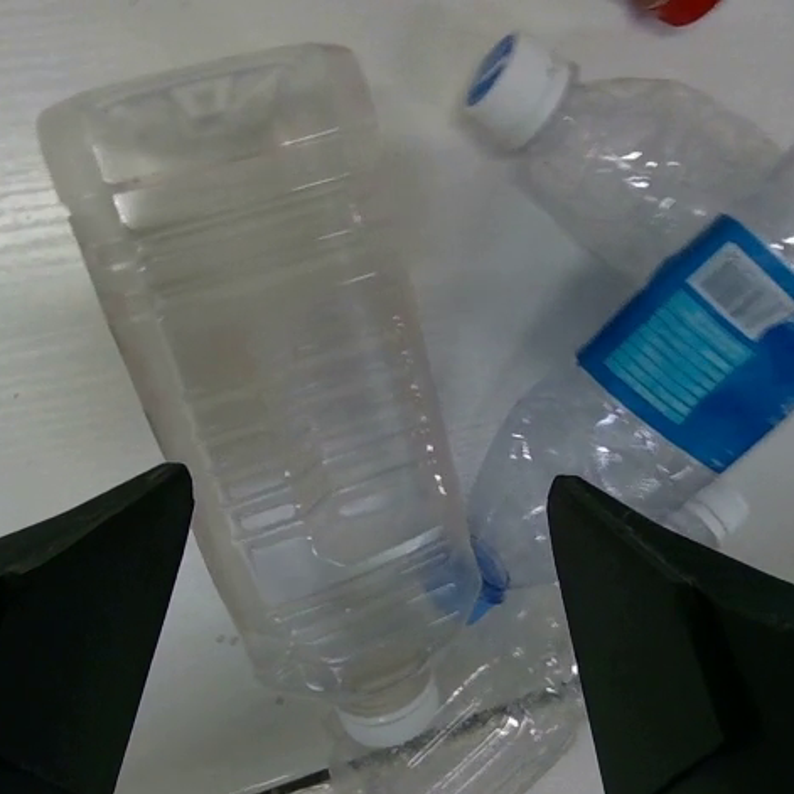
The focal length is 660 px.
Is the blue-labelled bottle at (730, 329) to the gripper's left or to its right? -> Right.
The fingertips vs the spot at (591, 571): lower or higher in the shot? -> Higher.
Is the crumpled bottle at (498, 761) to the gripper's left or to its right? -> Right.
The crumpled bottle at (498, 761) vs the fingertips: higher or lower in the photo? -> Lower.
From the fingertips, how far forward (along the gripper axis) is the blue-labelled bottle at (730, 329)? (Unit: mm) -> 65 millimeters.
